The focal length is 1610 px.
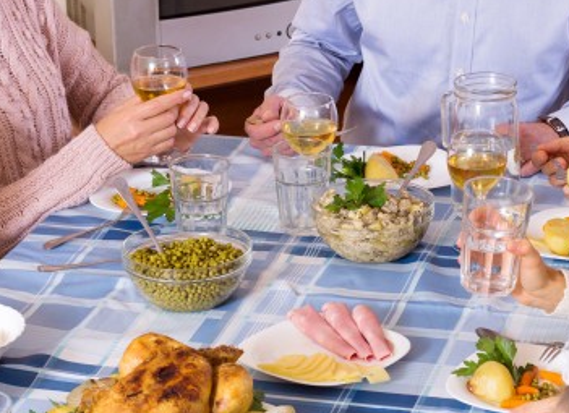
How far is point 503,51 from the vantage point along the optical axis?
10.5 ft

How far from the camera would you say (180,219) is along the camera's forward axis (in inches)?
96.9

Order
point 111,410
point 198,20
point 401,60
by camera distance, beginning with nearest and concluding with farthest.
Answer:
point 111,410 < point 401,60 < point 198,20

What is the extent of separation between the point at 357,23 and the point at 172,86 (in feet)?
2.85

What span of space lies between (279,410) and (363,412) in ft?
0.48

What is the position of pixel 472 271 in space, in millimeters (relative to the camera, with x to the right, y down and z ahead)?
(252, 87, 2154)

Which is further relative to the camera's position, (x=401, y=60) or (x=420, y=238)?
(x=401, y=60)

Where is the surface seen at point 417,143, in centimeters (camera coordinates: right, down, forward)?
(28, -13, 333)

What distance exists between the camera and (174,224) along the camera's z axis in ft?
8.22

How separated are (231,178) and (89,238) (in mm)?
344

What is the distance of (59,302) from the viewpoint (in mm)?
2273

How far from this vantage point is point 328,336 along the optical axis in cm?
207

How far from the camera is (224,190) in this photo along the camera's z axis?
2413 millimetres

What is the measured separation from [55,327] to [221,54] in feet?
6.95

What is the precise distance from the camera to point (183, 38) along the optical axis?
164 inches

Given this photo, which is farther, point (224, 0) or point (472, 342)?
point (224, 0)

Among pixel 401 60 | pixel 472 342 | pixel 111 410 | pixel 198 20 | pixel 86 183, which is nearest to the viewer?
pixel 111 410

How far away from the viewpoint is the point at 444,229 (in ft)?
8.20

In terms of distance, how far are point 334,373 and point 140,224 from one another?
1.96 ft

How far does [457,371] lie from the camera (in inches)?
79.1

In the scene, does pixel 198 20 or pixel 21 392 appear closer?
pixel 21 392

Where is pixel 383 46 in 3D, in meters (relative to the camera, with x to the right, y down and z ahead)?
(0.20, -0.33, 3.31)

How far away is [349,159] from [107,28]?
155cm
